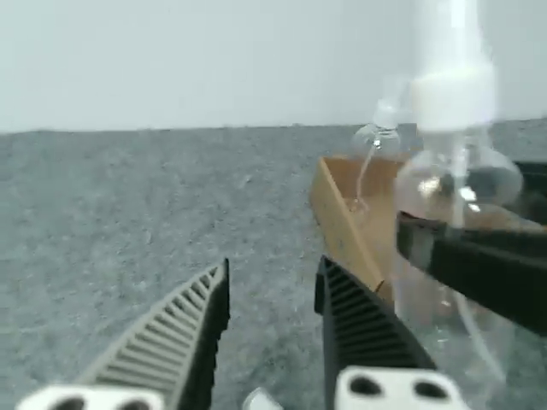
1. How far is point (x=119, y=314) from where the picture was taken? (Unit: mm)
Roughly 285 mm from the viewpoint.
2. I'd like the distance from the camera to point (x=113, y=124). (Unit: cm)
It's 48.6 cm away.
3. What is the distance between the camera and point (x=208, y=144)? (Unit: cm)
It's roughly 45.1 cm from the lens.
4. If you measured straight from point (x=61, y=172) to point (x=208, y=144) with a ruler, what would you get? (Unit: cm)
The distance is about 15.5 cm.
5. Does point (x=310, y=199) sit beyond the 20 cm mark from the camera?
yes
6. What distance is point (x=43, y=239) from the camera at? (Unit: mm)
325 mm.
